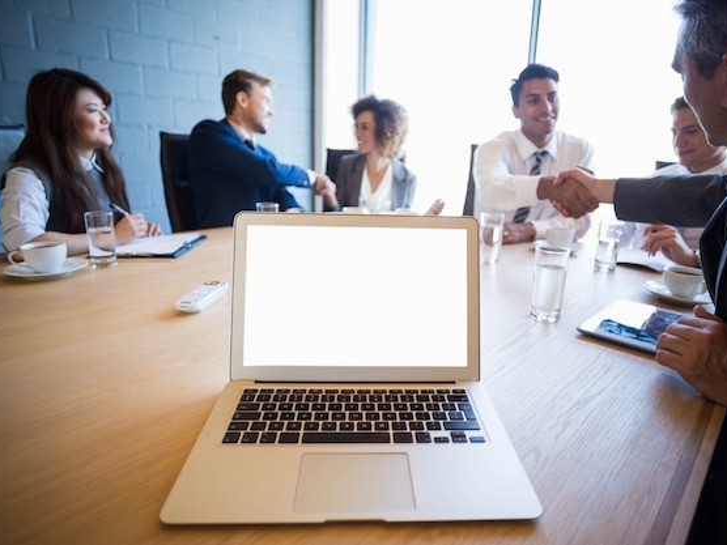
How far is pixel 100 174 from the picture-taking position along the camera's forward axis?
1962 mm

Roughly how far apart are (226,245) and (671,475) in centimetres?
134

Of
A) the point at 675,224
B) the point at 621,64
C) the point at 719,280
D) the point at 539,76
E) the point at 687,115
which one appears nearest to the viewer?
the point at 719,280

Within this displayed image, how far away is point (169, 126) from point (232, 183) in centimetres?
71

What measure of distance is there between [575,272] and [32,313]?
1348 mm

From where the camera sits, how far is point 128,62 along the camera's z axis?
99.9 inches

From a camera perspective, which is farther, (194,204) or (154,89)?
(154,89)

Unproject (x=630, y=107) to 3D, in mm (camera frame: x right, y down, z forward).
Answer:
(1680, -1035, 2698)

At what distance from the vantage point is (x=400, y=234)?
0.64 m

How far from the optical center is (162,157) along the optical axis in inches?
81.1

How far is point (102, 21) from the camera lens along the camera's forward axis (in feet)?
7.86

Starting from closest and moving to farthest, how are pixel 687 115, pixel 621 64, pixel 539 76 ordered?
pixel 687 115 → pixel 539 76 → pixel 621 64

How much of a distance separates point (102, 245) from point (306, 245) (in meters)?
0.91

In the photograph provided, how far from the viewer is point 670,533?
395mm

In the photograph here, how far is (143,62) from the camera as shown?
2.61 m

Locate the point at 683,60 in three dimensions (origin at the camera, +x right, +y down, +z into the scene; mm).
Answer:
(641, -424, 856)

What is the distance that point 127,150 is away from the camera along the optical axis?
8.53ft

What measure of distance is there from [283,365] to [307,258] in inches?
6.0

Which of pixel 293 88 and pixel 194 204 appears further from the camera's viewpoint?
pixel 293 88

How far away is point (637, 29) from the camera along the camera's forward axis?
8.44ft

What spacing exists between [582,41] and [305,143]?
2204 millimetres

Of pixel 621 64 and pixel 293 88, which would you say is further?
pixel 293 88

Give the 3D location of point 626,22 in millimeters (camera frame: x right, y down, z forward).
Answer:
(1601, -1516, 2609)
